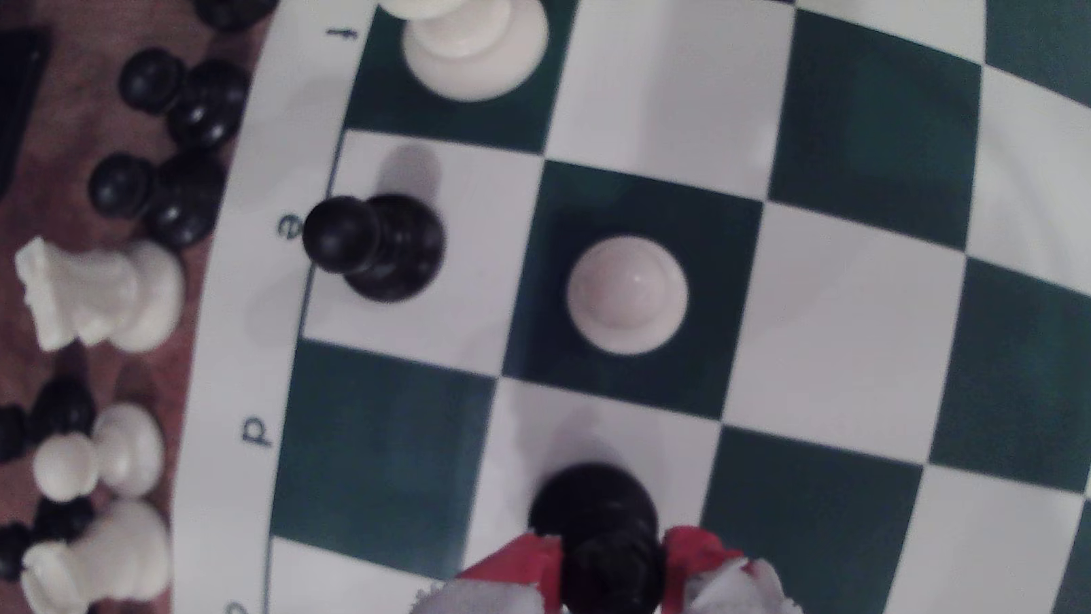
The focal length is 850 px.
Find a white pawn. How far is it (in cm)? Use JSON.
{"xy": [625, 294], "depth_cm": 12.8}
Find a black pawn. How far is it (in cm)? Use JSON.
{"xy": [379, 243], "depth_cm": 11.5}
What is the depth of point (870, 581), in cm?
13.6
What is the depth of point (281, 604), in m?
0.144
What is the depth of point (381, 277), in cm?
13.1
